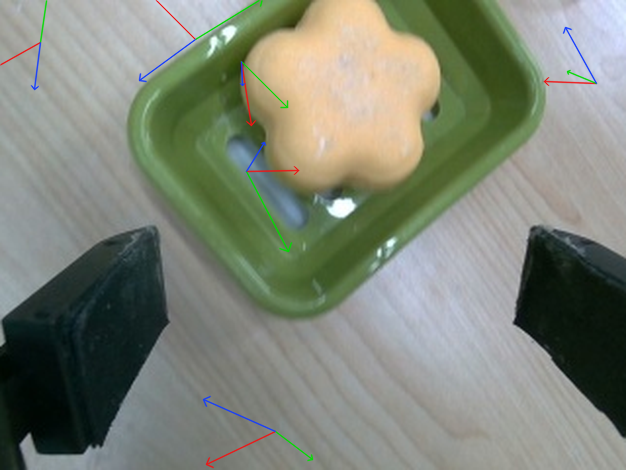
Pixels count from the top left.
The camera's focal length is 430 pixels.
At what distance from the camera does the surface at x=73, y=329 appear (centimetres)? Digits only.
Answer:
6.2
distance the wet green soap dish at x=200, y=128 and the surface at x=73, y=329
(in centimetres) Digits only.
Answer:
10.0
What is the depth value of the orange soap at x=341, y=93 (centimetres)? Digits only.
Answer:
12.2
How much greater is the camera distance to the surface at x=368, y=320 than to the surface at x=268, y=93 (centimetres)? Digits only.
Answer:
5.2
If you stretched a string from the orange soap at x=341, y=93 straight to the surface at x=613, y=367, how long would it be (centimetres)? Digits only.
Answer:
9.2
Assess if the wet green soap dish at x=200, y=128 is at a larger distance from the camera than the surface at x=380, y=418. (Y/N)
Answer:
N.
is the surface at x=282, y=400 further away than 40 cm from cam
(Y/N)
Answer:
N.
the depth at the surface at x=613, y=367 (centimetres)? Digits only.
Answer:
6.8
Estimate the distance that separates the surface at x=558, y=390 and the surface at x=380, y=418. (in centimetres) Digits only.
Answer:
8.3
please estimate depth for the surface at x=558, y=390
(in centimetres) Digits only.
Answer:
18.7
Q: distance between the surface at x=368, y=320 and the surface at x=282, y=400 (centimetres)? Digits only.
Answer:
4.7
